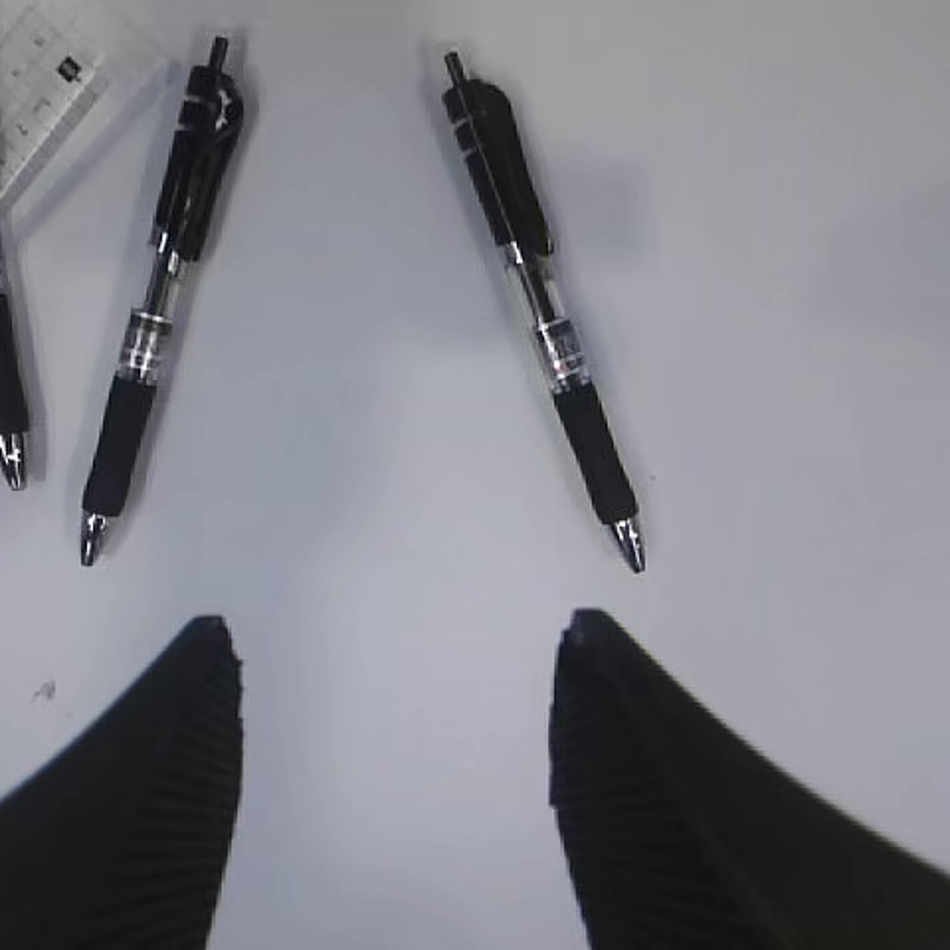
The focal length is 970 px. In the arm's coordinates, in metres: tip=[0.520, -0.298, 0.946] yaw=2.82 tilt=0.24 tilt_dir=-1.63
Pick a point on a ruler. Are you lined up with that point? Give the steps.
Ruler: at (70, 54)
Where the gripper would land: (410, 420)
Gap right in the picture ~ -0.088 m
Gap up in the picture ~ 0.095 m
Picture right, in the arm's axes = (cos(yaw), sin(yaw)) = (cos(2.82), sin(2.82)) = (-0.949, 0.316)
Picture up, in the arm's axes = (-sin(yaw), cos(yaw)) = (-0.316, -0.949)
Move = gap right * picture right + gap up * picture up = -0.088 * (-0.949, 0.316) + 0.095 * (-0.316, -0.949) = (0.053, -0.118) m
Target = tip + move = (0.520, -0.298) + (0.053, -0.118) = (0.573, -0.416) m
Distance to move = sqrt(0.053**2 + (-0.118)**2) = 0.129 m
Lined up (within 0.02 m)? 0.129 >= 0.02, so no
